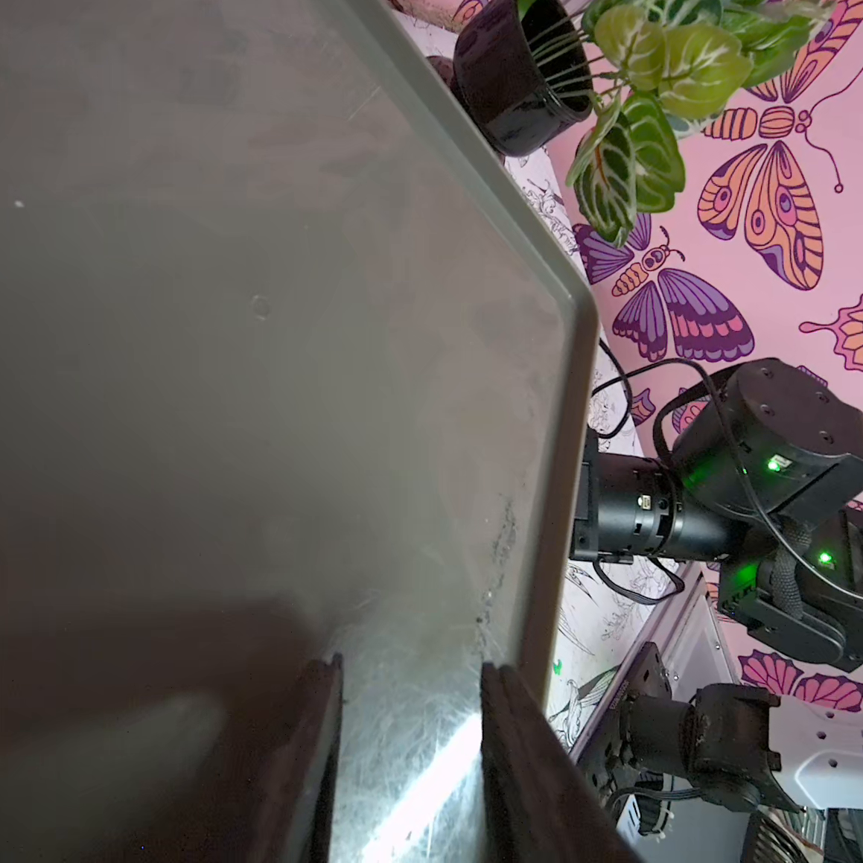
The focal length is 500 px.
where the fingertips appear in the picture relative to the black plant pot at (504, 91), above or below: Below.
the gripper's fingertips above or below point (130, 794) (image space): Above.
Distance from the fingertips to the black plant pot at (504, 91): 335 mm.
